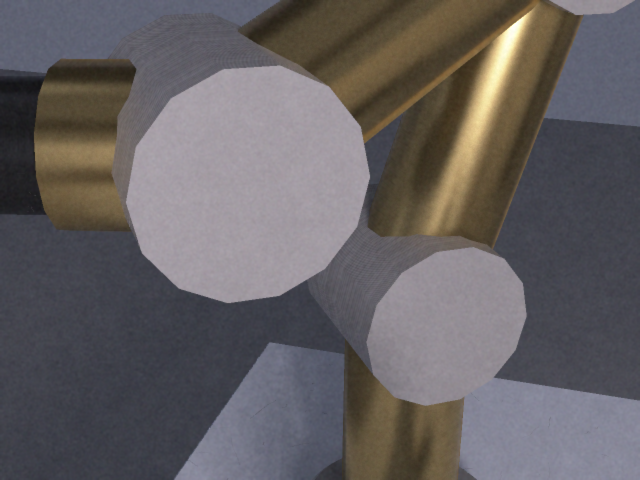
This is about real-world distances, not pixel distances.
The point at <337, 18> and the point at <562, 145> are 165.8 inches apart.
Comparing how far the point at <478, 48> and the point at <49, 143> are from the camera, the nearer is the point at <49, 143>.
The point at <332, 425> lies at a distance from the point at <287, 129> of about 18.6 inches.
Going straight from the point at <49, 143> to the point at <631, 340> covers 105.1 inches.
Measured from the camera, the point at <337, 18> is 17.3 inches away.
Between the point at <631, 340> and the point at <562, 145>, the one closer to the camera is the point at <631, 340>.
Measured from the camera, the point at <287, 129> is 15.5 inches away.
